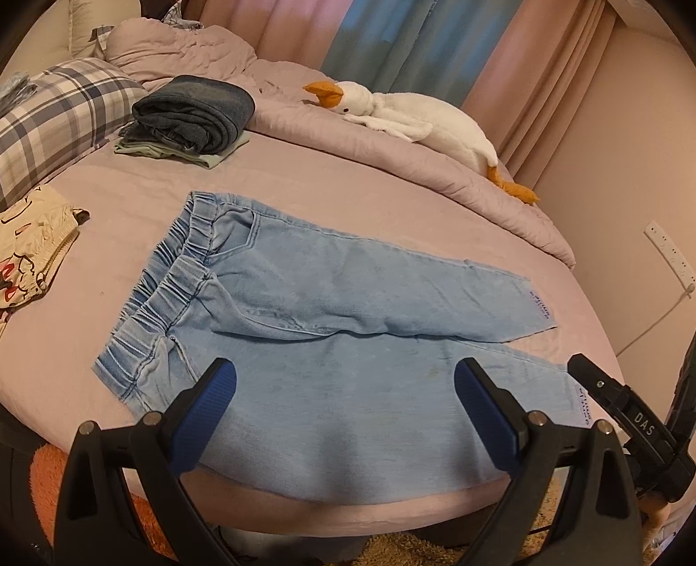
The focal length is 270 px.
Camera distance of the spot at (340, 409)? Roughly is fine.
=> 213 millimetres
Estimate the camera's range to the spot at (500, 119). Roughly is fine.
=> 1194 millimetres
Distance from camera: which is greater, the spot at (268, 395) or the spot at (535, 151)?
=> the spot at (535, 151)
The spot at (236, 239) — depth? Roughly is fine.
=> 293 millimetres
Say the depth of the spot at (383, 133). Roughly is fine.
=> 654 millimetres
What's the z-distance of the spot at (214, 159) from the camera? Roughly is fine.
=> 402 millimetres
How far from the spot at (535, 151) is the spot at (236, 239)? Roughly is fine.
=> 1824 millimetres
